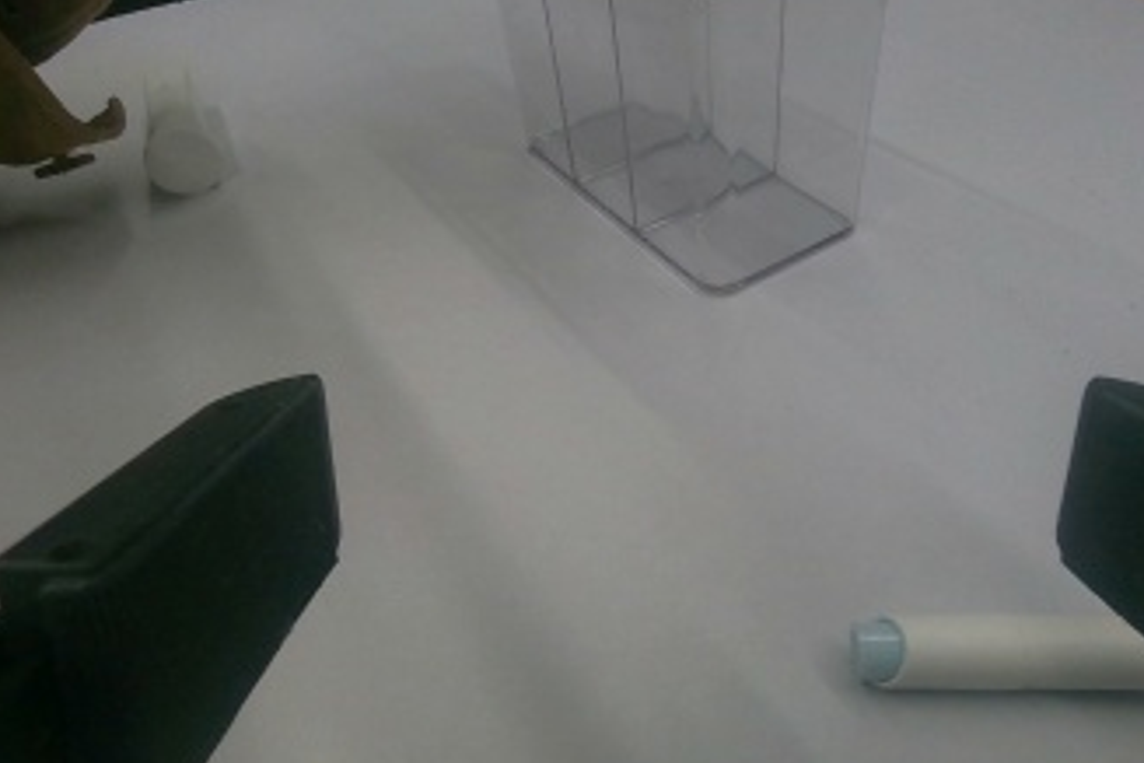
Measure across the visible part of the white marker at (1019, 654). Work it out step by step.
Real size ~ 1.2 cm
Edges: (1019, 617), (1019, 687)
Size in the image = 687 - 617 = 70 px
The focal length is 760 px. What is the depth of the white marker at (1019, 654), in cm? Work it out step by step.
Distance from the camera = focal length * real size / size in the image = 760 * 1.2 / 70 = 13.0 cm
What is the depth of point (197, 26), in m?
0.461
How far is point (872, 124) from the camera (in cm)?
29.2
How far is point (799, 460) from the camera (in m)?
0.180
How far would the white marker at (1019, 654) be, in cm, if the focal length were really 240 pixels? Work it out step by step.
Distance from the camera = focal length * real size / size in the image = 240 * 1.2 / 70 = 4.1 cm
